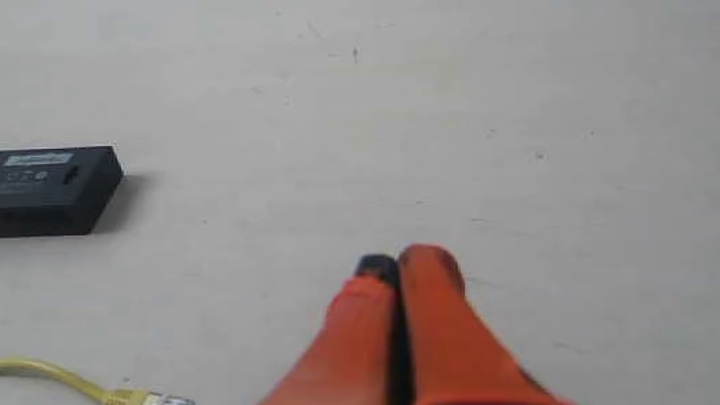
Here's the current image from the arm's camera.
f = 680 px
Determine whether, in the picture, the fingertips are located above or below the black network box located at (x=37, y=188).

Below.

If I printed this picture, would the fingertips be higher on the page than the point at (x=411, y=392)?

Yes.

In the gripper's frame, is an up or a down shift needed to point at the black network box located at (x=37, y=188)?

Down.

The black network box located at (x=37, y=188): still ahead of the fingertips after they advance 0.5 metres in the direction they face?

No.

